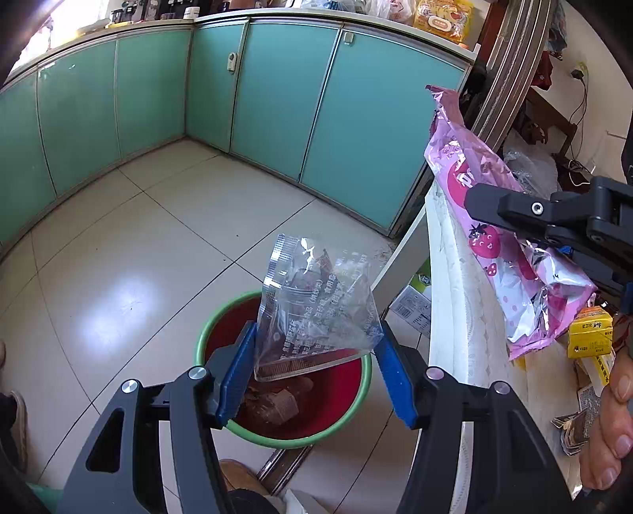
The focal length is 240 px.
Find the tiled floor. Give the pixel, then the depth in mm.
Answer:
(139, 257), 605 mm

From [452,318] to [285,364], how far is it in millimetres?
140

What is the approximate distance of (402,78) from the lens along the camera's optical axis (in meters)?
0.532

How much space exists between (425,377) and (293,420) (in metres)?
0.401

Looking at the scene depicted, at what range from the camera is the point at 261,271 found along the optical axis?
2.282 ft

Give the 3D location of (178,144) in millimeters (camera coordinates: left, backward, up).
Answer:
(781, -1083, 690)

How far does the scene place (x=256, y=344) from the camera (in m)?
0.100

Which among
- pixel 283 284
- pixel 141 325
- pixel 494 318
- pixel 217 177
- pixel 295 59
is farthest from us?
pixel 217 177

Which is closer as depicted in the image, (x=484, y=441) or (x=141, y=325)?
(x=484, y=441)

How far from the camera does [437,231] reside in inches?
10.33

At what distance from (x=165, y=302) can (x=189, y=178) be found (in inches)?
24.22

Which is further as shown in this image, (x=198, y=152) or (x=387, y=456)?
(x=198, y=152)

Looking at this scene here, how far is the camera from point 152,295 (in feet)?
1.802

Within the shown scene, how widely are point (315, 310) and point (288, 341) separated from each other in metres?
0.017

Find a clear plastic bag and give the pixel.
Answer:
(317, 312)

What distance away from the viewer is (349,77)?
1.983 feet

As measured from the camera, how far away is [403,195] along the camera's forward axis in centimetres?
78.0

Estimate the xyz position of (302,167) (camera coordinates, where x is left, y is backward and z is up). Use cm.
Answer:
(5.9, -92.0, 39.5)

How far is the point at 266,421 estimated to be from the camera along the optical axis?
1.176ft
